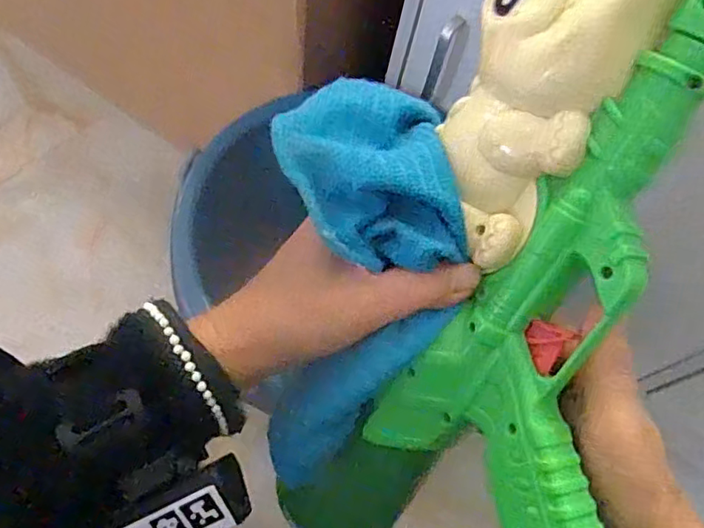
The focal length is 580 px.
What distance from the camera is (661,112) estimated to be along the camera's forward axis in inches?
8.26

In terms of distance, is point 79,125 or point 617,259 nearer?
point 617,259

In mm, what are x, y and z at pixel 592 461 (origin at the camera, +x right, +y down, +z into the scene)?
(98, 81, 240)

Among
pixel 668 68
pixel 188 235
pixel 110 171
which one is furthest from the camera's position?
pixel 110 171

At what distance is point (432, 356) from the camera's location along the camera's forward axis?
25.7 cm

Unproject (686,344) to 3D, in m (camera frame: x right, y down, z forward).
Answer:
(0.341, 0.083, 0.605)

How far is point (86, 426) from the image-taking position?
0.324 m

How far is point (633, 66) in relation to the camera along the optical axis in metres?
0.215

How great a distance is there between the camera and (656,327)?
0.637m

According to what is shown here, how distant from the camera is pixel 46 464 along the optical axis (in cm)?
30.4

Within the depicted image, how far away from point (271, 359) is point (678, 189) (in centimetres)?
50.5

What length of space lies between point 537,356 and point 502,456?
0.044 m

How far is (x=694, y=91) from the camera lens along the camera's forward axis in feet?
0.672

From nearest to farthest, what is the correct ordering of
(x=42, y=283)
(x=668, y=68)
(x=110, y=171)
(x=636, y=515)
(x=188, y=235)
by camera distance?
(x=668, y=68)
(x=636, y=515)
(x=188, y=235)
(x=42, y=283)
(x=110, y=171)

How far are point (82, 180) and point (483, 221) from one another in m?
0.769

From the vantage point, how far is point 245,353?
247 mm

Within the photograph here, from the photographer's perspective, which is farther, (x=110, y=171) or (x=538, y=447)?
(x=110, y=171)

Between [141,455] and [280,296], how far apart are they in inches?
6.77

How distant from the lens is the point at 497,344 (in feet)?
0.818

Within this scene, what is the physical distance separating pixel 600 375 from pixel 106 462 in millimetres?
271

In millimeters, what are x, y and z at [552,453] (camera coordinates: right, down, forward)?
(79, 75, 234)

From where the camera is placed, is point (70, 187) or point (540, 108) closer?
point (540, 108)

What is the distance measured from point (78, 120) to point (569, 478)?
90.3cm
